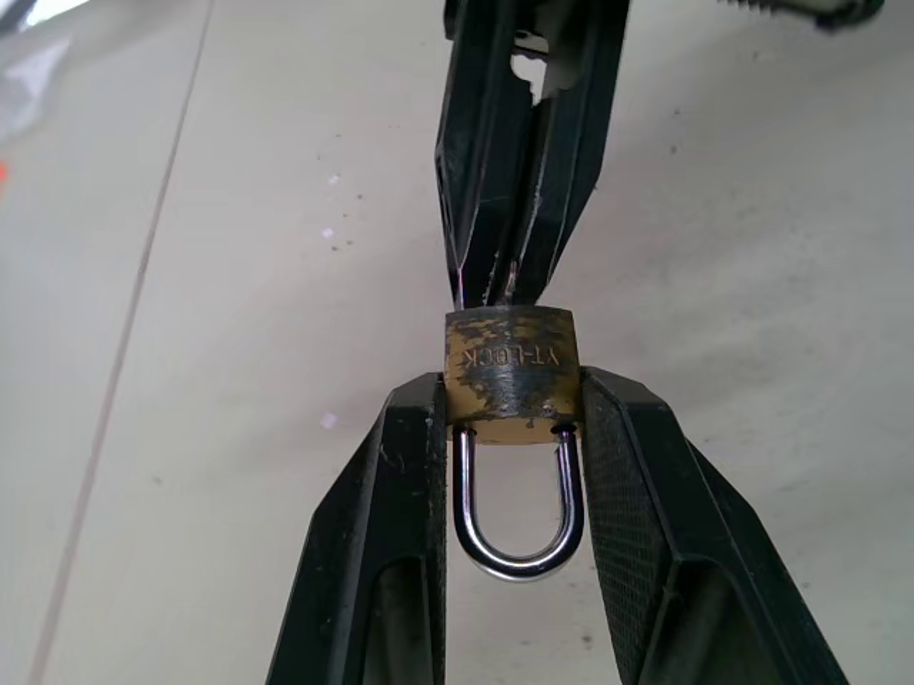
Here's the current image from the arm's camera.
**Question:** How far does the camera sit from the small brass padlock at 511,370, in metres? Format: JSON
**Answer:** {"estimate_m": 0.09}

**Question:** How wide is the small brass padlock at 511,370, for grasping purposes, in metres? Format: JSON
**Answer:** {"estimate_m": 0.02}

